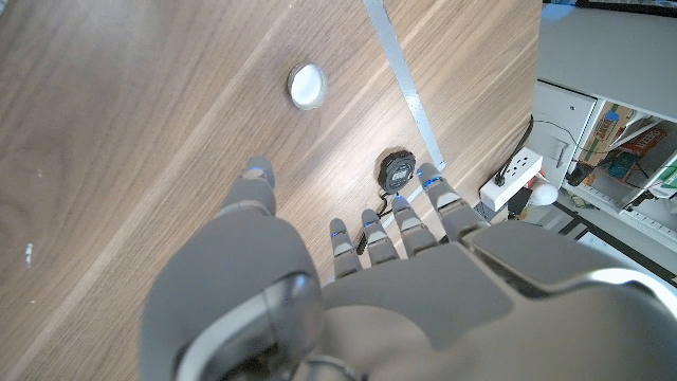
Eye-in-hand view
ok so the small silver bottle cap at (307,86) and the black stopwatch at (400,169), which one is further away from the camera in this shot the black stopwatch
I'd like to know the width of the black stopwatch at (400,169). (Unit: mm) 63 mm
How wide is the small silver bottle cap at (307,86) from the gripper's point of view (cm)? 4.0 cm
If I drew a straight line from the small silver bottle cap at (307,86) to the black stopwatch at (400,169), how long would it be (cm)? 18.9 cm
